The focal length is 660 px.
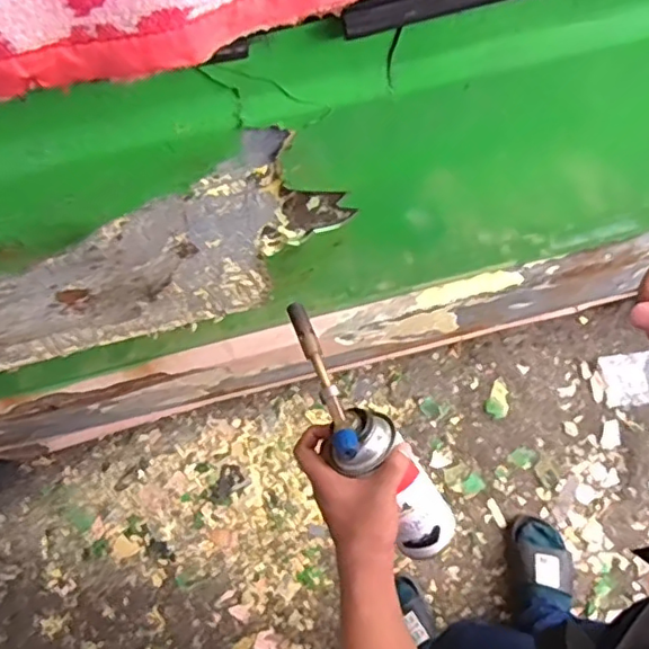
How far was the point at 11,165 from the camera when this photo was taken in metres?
0.387

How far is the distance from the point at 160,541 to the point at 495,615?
0.647 meters

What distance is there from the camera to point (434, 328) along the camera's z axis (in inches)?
36.27

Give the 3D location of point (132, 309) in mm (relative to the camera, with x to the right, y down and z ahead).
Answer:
(-177, -14, 607)

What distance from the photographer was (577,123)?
1.327 meters

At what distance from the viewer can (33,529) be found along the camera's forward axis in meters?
1.284

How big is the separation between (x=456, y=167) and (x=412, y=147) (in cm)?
10.9

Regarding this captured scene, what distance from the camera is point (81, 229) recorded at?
1.512 feet

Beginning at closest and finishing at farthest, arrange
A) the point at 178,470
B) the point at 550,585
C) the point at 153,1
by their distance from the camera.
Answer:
the point at 153,1 → the point at 550,585 → the point at 178,470

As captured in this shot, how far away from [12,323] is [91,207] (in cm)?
17.8

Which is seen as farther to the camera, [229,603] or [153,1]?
[229,603]

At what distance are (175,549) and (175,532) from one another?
3.1 cm

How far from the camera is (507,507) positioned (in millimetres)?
1267

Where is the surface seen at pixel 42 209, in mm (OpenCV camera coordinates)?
(-182, -75, 426)

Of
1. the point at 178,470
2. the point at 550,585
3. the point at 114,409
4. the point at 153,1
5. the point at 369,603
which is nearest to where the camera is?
the point at 153,1

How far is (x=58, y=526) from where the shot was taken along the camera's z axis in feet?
4.209

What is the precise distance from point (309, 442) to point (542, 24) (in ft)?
1.235

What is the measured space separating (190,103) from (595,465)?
3.766 ft

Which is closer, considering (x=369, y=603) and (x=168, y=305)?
(x=369, y=603)

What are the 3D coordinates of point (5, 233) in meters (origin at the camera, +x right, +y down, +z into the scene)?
(-0.213, -0.060, 0.439)

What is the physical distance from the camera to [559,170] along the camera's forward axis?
4.586ft

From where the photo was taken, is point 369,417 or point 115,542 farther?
point 115,542

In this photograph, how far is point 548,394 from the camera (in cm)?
132.8
